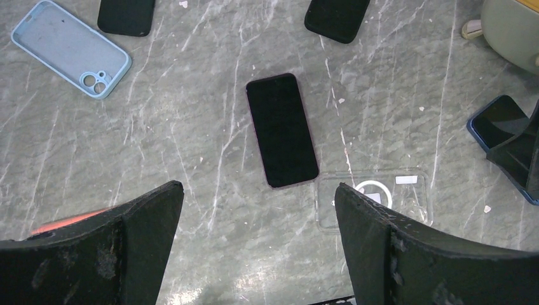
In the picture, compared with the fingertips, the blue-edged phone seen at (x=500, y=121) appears higher.
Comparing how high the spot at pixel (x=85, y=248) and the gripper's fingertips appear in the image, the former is lower.
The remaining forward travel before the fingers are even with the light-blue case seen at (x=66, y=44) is 271 mm.
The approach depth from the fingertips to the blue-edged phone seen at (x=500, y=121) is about 192 mm.
